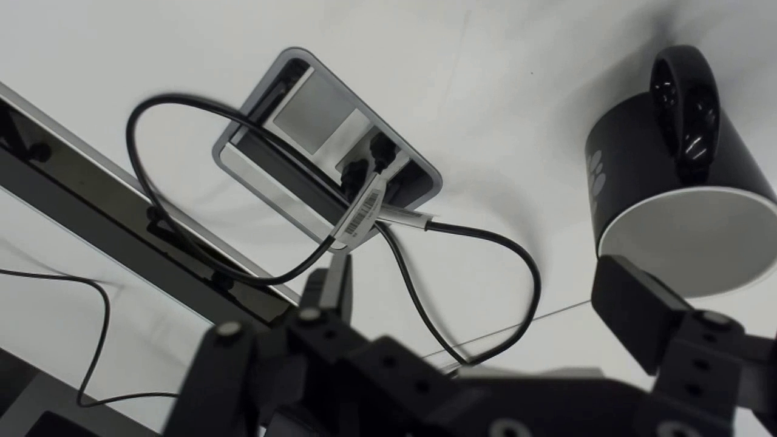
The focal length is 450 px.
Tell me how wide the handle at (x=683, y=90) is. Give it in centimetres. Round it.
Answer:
3 centimetres, roughly.
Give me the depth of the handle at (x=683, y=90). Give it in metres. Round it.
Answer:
Maybe 0.21 metres.
